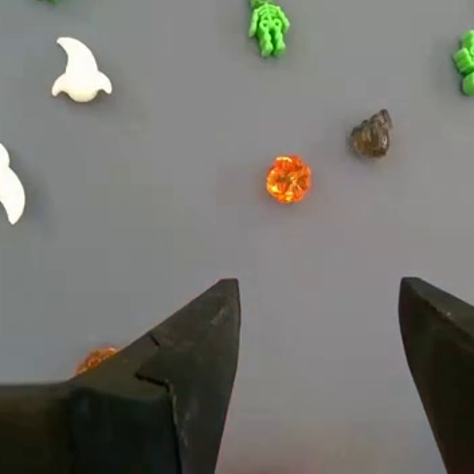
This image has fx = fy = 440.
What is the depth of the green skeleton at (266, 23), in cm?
22.6
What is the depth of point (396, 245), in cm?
23.9
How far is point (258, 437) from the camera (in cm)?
21.6
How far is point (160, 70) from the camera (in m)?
0.208
